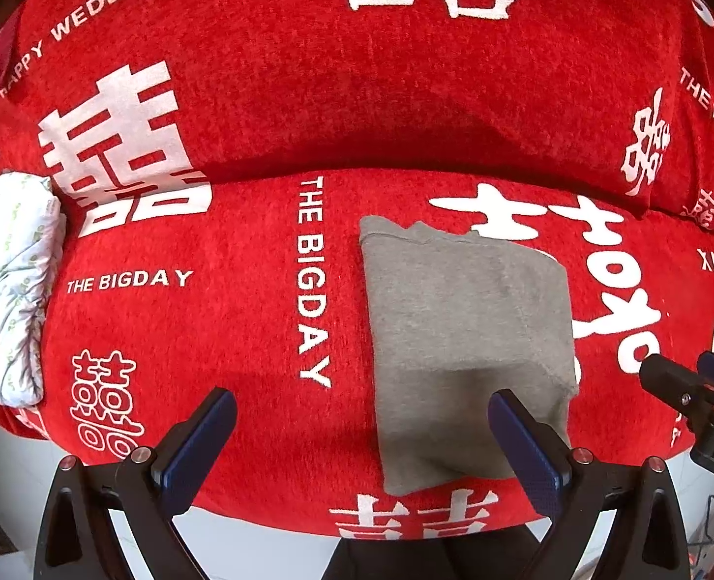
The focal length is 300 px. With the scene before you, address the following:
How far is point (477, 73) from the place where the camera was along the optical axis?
0.269 metres

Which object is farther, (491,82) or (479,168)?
(479,168)

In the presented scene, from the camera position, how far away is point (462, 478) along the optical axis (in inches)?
10.94

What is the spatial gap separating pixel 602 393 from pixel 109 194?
88.6 cm

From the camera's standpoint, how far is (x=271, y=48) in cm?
26.4

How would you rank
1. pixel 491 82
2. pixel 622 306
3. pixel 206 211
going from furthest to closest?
pixel 206 211 > pixel 622 306 > pixel 491 82

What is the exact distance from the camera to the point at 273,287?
372 mm

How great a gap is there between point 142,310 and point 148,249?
107mm

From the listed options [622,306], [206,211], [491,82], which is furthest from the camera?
[206,211]

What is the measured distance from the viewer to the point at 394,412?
0.265 metres

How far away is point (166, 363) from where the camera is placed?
1.150 ft

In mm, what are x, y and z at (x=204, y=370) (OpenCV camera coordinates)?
(-197, 102, 347)

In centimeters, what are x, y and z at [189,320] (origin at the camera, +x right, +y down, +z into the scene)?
(-23.4, 4.1, 37.7)

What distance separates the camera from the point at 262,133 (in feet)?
1.193

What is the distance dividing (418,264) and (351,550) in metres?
0.394

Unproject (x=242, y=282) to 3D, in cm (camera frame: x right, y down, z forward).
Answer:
(-15.1, -1.0, 38.3)

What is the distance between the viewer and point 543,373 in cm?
26.4

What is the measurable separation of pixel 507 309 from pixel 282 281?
0.872ft

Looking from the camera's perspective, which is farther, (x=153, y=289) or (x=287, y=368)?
(x=153, y=289)

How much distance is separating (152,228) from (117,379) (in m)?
0.257

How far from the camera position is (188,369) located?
1.146ft

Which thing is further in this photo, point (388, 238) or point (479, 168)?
point (479, 168)
